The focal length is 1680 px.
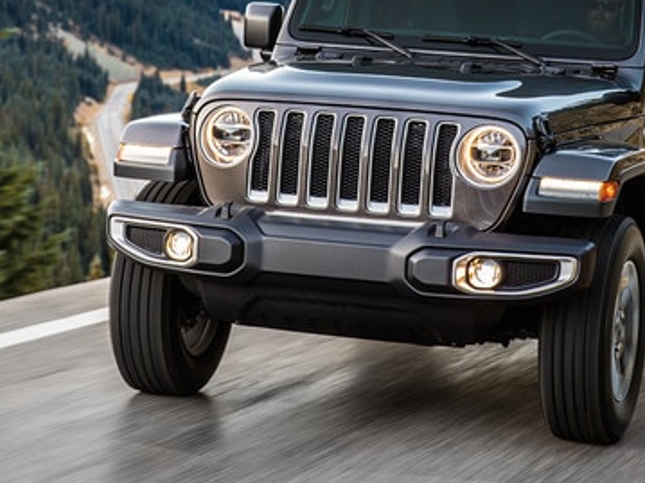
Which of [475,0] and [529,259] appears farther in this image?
[475,0]

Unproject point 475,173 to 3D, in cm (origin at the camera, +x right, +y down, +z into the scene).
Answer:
(54, -24, 592)

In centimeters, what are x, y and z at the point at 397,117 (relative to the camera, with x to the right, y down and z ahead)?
(27, -44, 599)

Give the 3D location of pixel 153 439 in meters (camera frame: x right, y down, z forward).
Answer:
(-0.62, 0.73, 6.26)

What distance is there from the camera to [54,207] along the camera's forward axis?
14.2m

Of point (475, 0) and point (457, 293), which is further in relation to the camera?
point (475, 0)

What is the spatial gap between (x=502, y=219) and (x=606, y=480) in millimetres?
978

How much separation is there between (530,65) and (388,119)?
1.08 m

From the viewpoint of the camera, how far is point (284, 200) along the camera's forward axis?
6.13 metres

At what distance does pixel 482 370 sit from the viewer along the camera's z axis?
7623mm

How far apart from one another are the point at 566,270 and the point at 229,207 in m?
1.28

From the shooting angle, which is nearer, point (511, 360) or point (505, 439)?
point (505, 439)

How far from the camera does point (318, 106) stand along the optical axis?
611 cm

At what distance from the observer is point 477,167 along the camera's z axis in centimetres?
592

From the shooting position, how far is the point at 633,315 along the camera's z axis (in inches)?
249

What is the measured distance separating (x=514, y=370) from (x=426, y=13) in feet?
5.52

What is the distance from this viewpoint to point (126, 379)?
6.81 metres

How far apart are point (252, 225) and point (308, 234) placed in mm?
237

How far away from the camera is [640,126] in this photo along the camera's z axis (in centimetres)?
674

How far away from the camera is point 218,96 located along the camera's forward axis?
20.5 ft

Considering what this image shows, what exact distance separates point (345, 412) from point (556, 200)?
1.46 m
